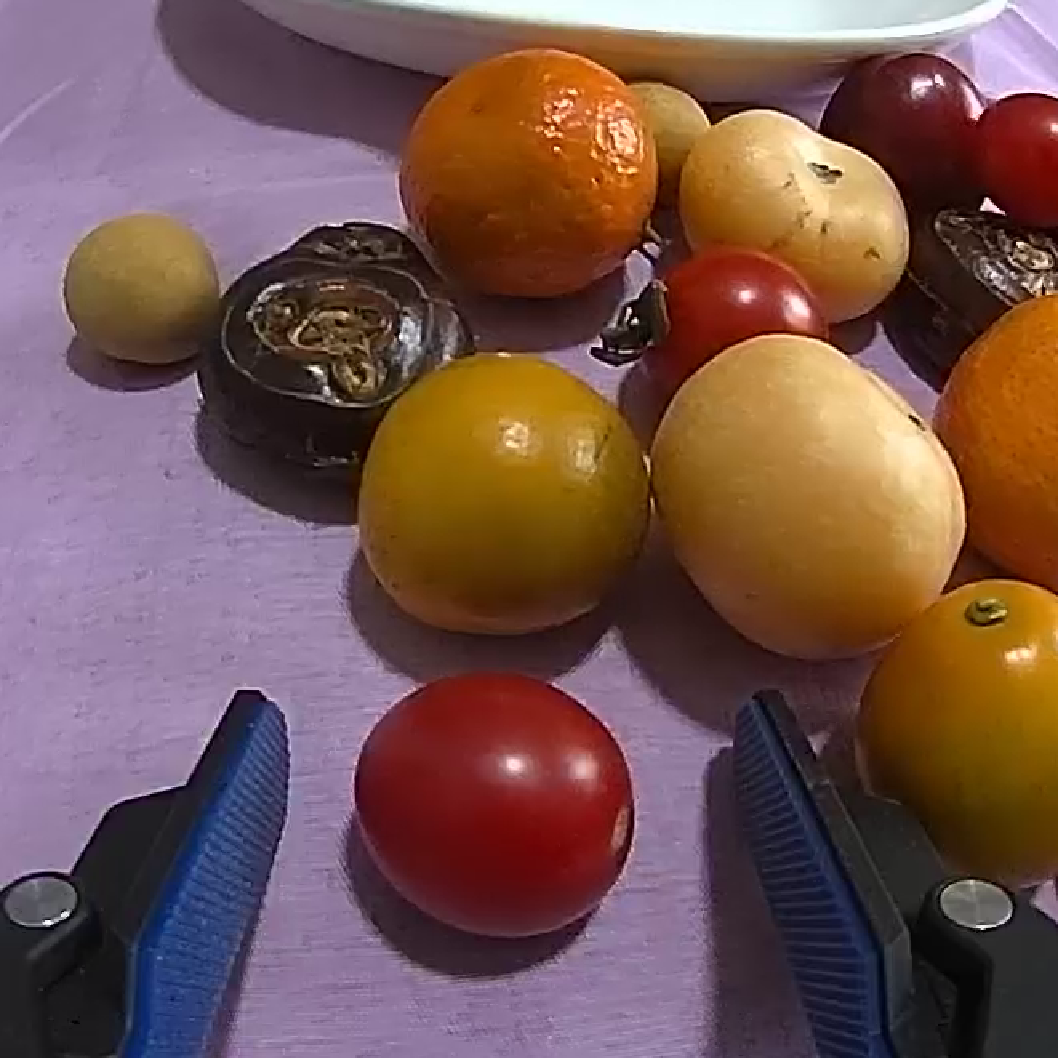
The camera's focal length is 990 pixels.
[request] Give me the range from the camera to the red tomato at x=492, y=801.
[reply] Depth: 3.8 inches.
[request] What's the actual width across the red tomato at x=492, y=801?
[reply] roughly 1.2 inches
